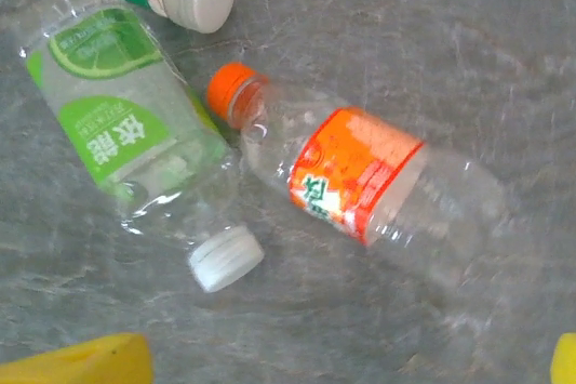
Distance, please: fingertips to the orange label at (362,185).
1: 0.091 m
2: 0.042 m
1
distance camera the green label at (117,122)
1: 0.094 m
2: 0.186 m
2
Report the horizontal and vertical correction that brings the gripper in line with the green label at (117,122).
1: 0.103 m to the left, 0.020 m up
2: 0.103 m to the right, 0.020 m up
1
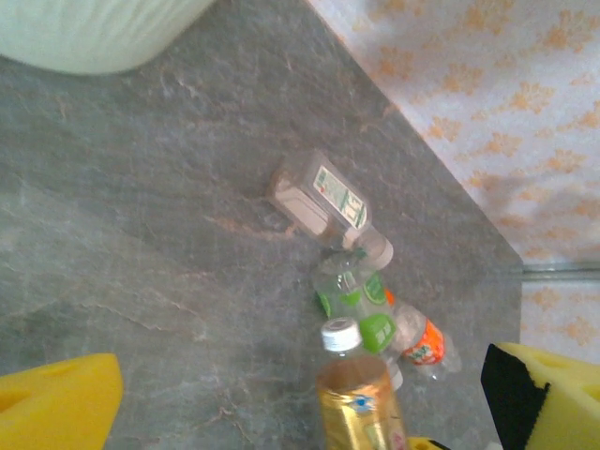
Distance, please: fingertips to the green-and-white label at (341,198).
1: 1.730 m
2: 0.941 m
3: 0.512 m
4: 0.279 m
4
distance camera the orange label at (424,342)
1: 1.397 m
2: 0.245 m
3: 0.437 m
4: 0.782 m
3
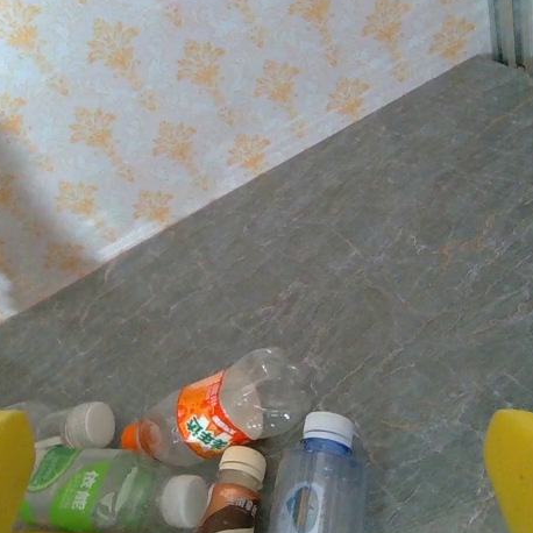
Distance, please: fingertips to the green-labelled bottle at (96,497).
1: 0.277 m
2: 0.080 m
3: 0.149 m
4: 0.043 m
1
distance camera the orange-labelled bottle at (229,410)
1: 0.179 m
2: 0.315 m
2
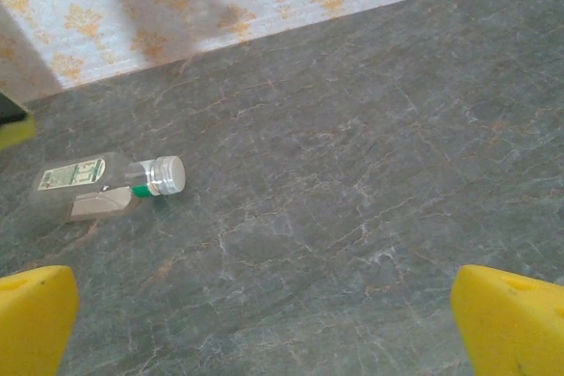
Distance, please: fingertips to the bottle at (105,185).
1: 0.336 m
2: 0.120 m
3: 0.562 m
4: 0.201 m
1
